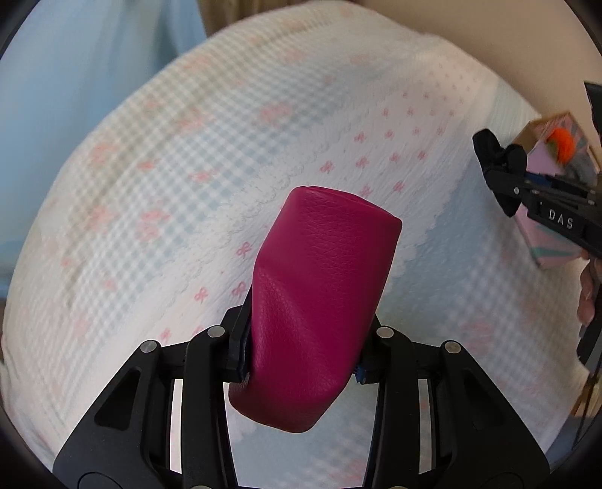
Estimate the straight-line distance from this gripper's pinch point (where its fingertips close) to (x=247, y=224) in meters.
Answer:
0.120

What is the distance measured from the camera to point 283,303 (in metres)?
0.073

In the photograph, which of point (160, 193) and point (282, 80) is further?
point (282, 80)

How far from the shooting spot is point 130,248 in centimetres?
22.6

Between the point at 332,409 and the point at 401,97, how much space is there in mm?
401

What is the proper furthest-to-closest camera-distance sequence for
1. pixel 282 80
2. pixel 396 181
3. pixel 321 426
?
pixel 282 80
pixel 396 181
pixel 321 426

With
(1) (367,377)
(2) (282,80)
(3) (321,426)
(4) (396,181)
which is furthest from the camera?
(2) (282,80)

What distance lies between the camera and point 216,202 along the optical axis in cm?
23.8

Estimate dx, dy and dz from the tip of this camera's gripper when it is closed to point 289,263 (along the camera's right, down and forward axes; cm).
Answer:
(-0.4, -2.5, -5.3)

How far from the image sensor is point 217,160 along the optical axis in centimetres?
25.4

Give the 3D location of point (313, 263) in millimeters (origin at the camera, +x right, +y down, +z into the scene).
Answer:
(4, 9, 77)

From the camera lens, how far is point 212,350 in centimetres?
6.8

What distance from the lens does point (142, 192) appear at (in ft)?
0.809

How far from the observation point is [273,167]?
0.813 ft

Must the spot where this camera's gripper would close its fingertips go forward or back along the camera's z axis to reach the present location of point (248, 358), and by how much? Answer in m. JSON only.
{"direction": "back", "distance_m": 0.057}

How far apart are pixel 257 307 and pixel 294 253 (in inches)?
0.91

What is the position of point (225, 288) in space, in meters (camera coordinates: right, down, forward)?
(-0.072, 0.051, 0.210)

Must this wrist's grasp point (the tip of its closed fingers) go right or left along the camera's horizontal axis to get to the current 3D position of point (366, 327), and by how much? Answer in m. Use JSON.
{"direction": "right", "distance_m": 0.023}

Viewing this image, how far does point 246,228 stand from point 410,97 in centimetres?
30.4

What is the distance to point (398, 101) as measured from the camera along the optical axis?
0.278 m

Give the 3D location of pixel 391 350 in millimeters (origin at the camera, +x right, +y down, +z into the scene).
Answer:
(31, 39, 68)

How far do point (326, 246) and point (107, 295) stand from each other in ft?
0.954

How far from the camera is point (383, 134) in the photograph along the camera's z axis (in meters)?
0.259

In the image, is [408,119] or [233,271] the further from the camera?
[408,119]

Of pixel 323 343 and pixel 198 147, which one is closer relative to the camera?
pixel 323 343

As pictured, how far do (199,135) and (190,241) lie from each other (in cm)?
14.5

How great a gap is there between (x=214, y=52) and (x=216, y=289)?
372 mm
